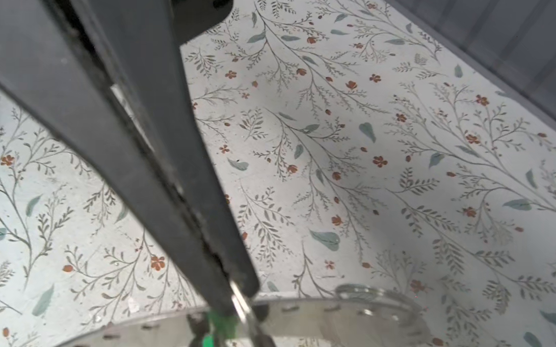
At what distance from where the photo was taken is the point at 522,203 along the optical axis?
0.44m

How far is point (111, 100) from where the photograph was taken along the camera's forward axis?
54mm

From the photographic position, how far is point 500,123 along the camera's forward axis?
0.50 metres

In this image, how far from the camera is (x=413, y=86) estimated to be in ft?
1.72

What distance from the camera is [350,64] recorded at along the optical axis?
538mm

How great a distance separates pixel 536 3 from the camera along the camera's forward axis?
19.79 inches

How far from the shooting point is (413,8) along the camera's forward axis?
2.152 ft

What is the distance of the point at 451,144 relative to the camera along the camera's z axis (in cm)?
47.4

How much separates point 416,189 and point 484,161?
106 mm

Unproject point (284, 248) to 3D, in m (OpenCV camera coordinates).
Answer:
(0.004, 0.074, 0.373)

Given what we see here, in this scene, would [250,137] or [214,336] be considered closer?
[214,336]

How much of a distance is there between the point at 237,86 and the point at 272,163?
0.436 feet

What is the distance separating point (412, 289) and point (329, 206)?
11.0 centimetres

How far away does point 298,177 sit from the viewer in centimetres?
42.1

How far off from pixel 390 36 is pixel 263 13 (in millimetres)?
212

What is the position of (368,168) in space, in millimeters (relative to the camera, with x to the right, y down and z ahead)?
(106, -7, 440)

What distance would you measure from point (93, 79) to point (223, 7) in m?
0.07

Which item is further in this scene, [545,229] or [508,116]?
[508,116]

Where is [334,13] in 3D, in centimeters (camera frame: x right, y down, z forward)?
(9.3, -26.0, 60.2)

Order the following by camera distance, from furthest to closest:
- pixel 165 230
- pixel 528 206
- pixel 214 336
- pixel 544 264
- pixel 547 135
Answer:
pixel 547 135 → pixel 528 206 → pixel 544 264 → pixel 214 336 → pixel 165 230

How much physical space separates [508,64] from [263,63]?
14.57 inches

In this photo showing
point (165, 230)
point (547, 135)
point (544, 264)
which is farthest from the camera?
point (547, 135)

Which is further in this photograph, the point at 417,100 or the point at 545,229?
the point at 417,100
